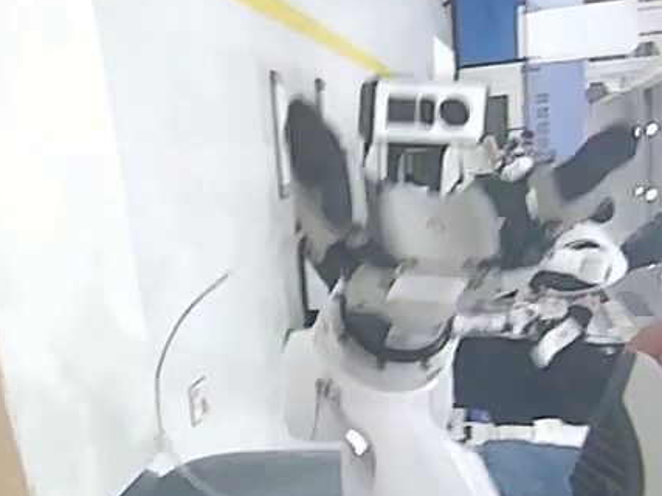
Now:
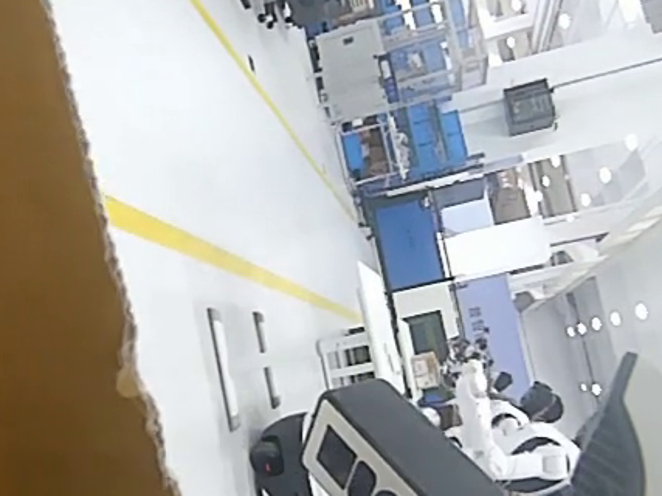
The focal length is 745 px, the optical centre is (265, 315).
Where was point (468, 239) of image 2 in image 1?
[552, 17]
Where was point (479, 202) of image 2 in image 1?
out of view
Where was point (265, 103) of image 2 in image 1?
out of view
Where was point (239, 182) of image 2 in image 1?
out of view
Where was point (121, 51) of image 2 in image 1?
out of view
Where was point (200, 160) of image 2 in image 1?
out of view
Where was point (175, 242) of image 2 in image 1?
out of view
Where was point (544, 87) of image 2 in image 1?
out of view
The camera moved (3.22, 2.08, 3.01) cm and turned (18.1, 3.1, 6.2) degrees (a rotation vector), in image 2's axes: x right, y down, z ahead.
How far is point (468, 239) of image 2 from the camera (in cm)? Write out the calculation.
In image 1: (552, 17)
Lens distortion: small
With the camera's turn undone = (552, 17) rotated by (-18.1, -3.1, -6.2) degrees = (469, 245)
Parallax in y = 245 - 239 = 6 px, too small to triangulate
Estimated depth ≈ 876.7 cm
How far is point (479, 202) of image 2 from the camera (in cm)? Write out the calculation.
In image 1: out of view, so can't triangulate
Estimated depth ≈ 884.0 cm
